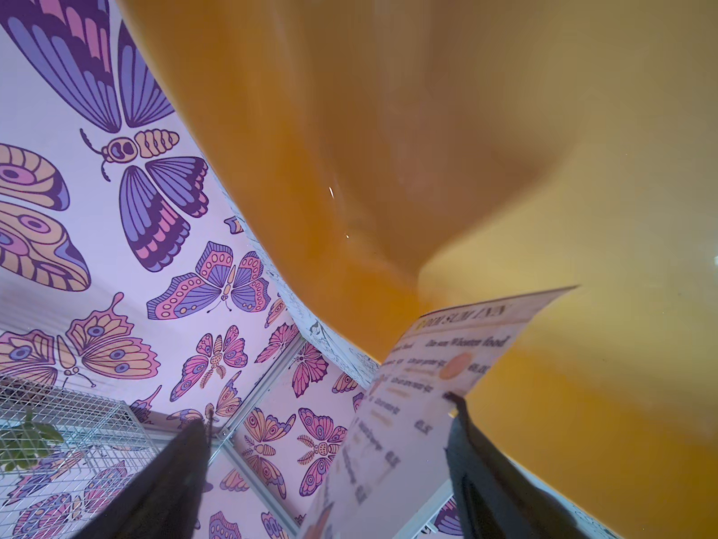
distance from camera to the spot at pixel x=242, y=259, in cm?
61.3
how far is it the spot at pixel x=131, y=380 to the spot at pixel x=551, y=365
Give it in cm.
64.7
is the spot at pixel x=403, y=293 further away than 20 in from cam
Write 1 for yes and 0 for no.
0
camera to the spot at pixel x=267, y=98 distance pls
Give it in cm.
16.3
